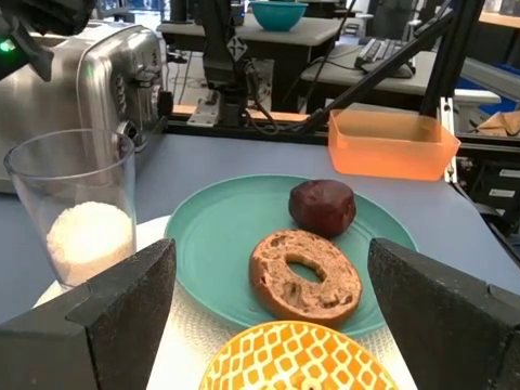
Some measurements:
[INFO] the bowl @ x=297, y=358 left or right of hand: right
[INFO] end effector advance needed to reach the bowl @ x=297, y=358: 8.3 centimetres
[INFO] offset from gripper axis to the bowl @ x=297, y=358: 2.7 centimetres to the right, then 12.1 centimetres down
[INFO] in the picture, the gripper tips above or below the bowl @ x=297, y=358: above
